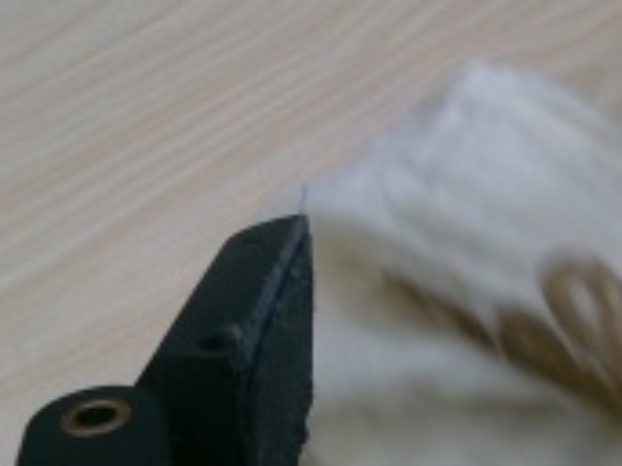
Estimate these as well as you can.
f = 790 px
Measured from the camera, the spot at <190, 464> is 7.4 cm away.
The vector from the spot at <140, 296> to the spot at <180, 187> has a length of 3.6 cm.
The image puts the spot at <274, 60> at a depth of 25.5 cm.
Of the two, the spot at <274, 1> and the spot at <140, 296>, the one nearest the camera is the spot at <140, 296>.
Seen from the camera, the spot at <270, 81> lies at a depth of 24.9 cm.
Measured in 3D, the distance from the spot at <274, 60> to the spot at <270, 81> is 1.0 cm.
